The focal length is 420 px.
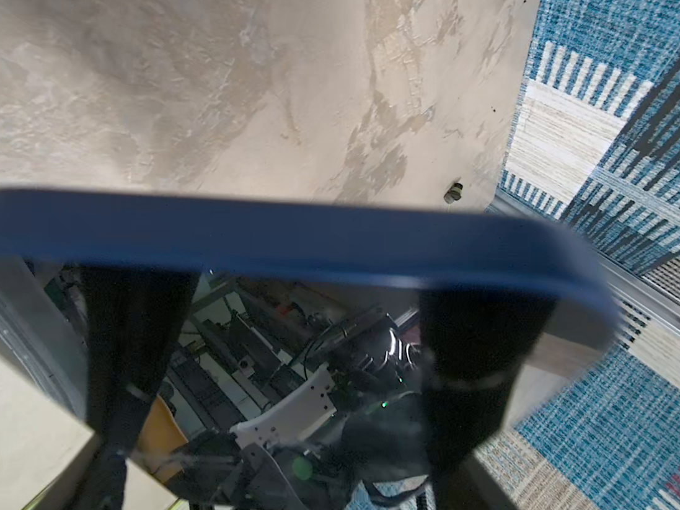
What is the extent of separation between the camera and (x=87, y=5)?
99 millimetres

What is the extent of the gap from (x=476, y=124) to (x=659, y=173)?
0.241 meters

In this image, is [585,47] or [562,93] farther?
[562,93]

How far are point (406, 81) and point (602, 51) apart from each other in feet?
0.892

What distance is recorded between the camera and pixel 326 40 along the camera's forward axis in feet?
0.586

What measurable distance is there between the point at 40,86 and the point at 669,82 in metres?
0.489

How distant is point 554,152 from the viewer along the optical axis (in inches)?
23.32

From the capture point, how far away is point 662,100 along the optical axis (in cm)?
42.1

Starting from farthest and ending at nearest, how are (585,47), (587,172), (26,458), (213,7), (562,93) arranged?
(587,172) → (562,93) → (585,47) → (26,458) → (213,7)

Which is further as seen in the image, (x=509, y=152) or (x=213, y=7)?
(x=509, y=152)

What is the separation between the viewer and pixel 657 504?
2.294 feet

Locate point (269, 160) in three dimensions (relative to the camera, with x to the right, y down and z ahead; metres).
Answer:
(-0.036, -0.045, 0.201)

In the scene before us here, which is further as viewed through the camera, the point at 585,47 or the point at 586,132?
the point at 586,132

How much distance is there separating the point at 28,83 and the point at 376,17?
0.153m

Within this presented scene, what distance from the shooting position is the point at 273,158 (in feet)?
0.664

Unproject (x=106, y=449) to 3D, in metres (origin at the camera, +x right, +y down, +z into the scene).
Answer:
(-0.046, 0.035, 0.080)

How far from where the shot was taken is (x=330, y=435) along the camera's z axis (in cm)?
8.8

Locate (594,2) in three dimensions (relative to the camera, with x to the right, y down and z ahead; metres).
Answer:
(0.219, -0.208, 0.374)

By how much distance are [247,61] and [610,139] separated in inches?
19.55

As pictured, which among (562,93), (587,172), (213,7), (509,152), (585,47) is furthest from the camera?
(509,152)

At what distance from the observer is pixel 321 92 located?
0.652 ft

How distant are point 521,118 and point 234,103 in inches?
20.10

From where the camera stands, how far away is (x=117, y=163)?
13.6 cm
